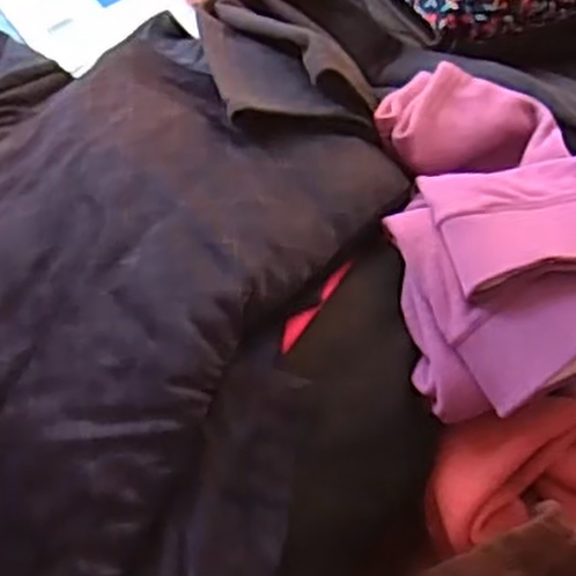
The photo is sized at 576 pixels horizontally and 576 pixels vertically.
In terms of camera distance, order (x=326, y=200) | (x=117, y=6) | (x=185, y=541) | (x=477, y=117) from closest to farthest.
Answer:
(x=185, y=541) → (x=326, y=200) → (x=477, y=117) → (x=117, y=6)

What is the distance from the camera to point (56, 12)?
3.457ft

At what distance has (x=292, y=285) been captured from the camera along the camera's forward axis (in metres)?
0.651

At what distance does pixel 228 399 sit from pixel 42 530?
14.5 centimetres

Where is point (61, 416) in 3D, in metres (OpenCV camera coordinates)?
(-0.151, 0.086, 0.632)

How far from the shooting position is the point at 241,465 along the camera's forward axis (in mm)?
627

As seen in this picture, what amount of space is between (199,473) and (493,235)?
0.273 metres

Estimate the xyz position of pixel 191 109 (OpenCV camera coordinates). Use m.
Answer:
(-0.078, -0.147, 0.740)

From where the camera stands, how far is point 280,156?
27.09 inches

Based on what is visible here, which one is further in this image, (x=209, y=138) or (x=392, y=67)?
(x=392, y=67)

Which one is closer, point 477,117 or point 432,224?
point 432,224

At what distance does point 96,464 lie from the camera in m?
0.612

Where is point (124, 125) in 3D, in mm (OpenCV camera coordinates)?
(-132, -133, 741)

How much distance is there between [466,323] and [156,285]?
0.227m

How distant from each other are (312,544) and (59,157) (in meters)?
0.360

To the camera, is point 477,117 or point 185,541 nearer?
point 185,541

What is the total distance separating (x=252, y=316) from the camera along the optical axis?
25.00 inches

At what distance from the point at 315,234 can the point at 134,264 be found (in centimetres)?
13.1

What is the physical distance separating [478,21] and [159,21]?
30.8cm

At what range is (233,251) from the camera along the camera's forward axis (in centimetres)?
64.1

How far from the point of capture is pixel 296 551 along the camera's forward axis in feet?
2.125

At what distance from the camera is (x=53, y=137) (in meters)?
0.768

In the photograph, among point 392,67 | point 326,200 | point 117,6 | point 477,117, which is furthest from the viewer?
point 117,6
